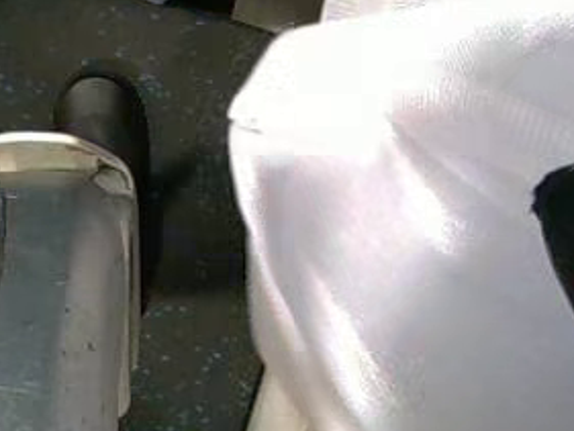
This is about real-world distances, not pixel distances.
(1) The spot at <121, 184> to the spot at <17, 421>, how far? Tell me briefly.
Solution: Around 7.5in.
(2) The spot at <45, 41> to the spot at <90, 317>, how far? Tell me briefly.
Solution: Around 17.9in.
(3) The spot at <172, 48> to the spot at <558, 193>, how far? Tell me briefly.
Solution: Around 20.4in.
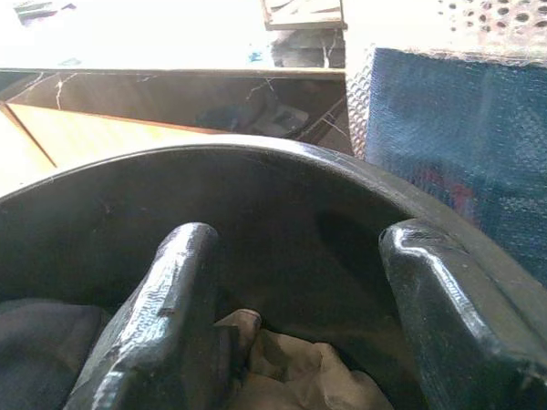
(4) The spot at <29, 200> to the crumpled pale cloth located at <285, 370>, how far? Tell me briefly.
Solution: Around 6.8in.
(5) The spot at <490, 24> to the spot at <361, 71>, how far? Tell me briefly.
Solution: Around 4.8in.
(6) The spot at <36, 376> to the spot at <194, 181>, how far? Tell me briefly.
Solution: Around 4.4in.
